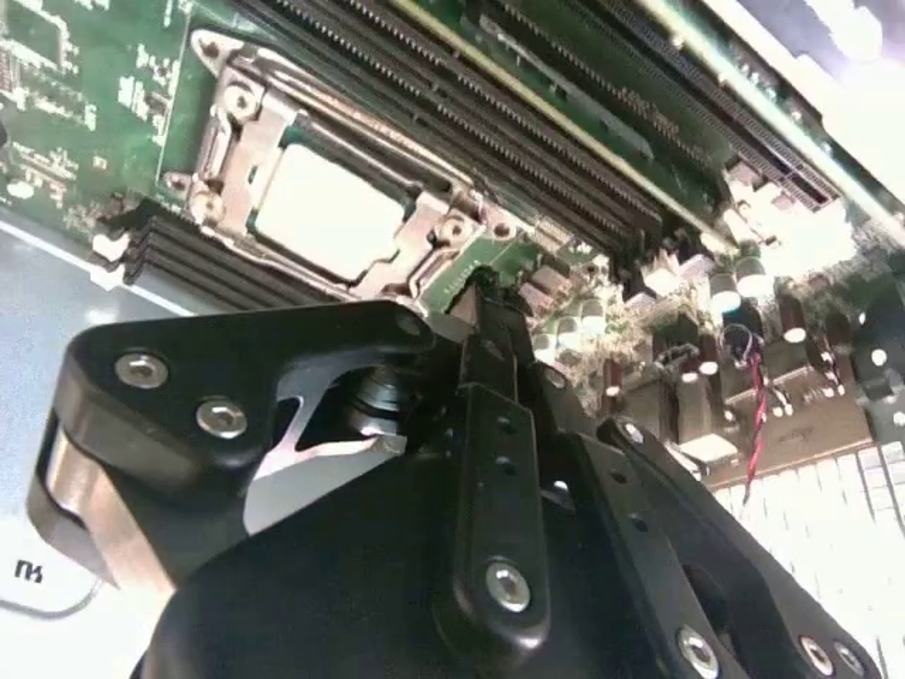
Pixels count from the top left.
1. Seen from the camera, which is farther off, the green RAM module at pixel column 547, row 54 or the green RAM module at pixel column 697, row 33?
The green RAM module at pixel column 547, row 54 is the farther one.
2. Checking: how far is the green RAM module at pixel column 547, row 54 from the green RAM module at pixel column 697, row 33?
About 7.9 cm.
